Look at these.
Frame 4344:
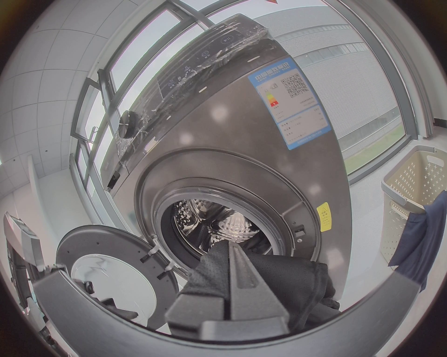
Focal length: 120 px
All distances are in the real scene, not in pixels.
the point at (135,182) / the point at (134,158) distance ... 5.9 cm.
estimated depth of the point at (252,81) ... 12.4 cm.
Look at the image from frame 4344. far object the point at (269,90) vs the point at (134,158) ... The point at (134,158).
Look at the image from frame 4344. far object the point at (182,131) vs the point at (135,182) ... The point at (135,182).
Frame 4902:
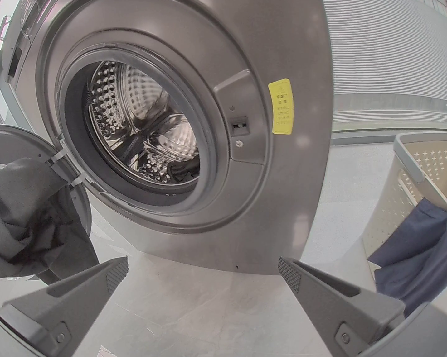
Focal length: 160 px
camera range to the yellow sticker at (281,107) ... 14.7 cm.
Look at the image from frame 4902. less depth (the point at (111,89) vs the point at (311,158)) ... The point at (311,158).
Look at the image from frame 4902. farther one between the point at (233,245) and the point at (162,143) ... The point at (162,143).
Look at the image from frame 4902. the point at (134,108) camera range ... 49.7 cm.
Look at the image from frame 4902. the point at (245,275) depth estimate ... 44.5 cm.
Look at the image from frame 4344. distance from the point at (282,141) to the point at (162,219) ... 29.8 cm.
